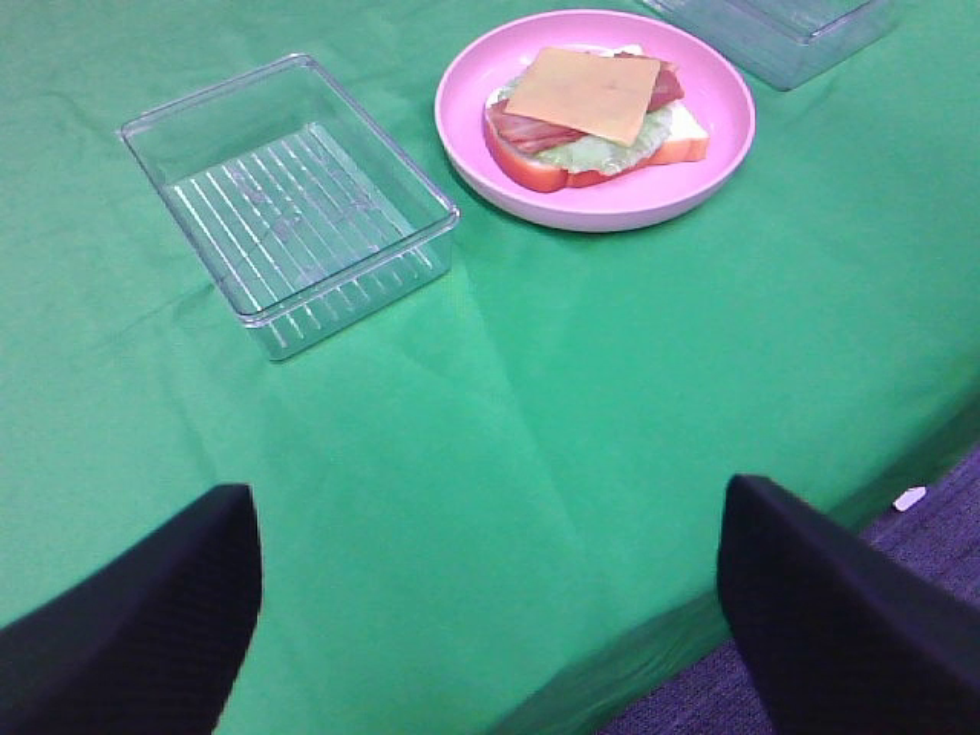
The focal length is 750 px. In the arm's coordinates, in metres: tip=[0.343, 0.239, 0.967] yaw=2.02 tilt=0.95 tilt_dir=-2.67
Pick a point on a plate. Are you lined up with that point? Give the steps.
Plate: at (645, 198)
Going straight down, the gripper lands at: (487, 725)
Gap right in the picture ≈ 0.102 m
Gap up in the picture ≈ 0.303 m
Picture right, in the arm's axes = (cos(yaw), sin(yaw)) = (cos(2.02), sin(2.02)) = (-0.434, 0.901)
Picture up, in the arm's axes = (-sin(yaw), cos(yaw)) = (-0.901, -0.434)
Move = gap right · picture right + gap up · picture up = 0.102 · (-0.434, 0.901) + 0.303 · (-0.901, -0.434) = (-0.317, -0.040) m
New position = tip + move = (0.343, 0.239) + (-0.317, -0.040) = (0.026, 0.199) m
Distance to move = √((-0.317)² + (-0.040)²) = 0.320 m
Lined up (within 0.02 m)? 0.320 ≥ 0.02, so no
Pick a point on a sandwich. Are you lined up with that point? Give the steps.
Sandwich: at (587, 118)
Going straight down, the gripper lands at: (487, 725)
Gap right in the picture ≈ 0.065 m
Gap up in the picture ≈ 0.348 m
Picture right, in the arm's axes = (cos(yaw), sin(yaw)) = (cos(2.02), sin(2.02)) = (-0.434, 0.901)
Picture up, in the arm's axes = (-sin(yaw), cos(yaw)) = (-0.901, -0.434)
Move = gap right · picture right + gap up · picture up = 0.065 · (-0.434, 0.901) + 0.348 · (-0.901, -0.434) = (-0.342, -0.092) m
New position = tip + move = (0.343, 0.239) + (-0.342, -0.092) = (0.001, 0.147) m
Distance to move = √((-0.342)² + (-0.092)²) = 0.354 m
Lined up (within 0.02 m)? 0.354 ≥ 0.02, so no
